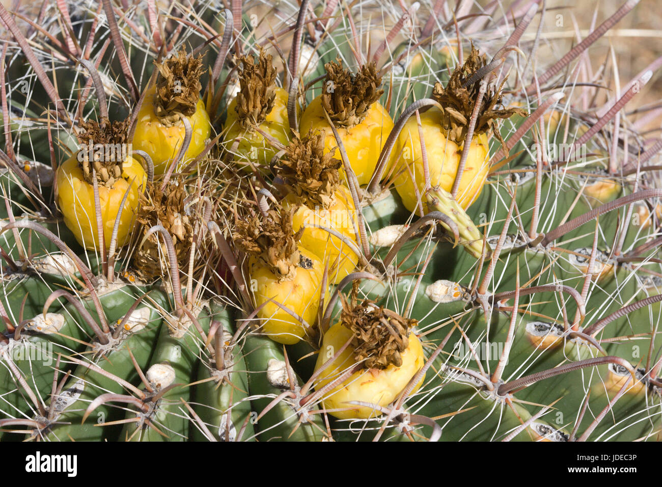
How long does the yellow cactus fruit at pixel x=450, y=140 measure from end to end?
5 cm.
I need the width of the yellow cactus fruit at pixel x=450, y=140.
3 cm.
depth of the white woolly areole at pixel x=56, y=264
25 cm.
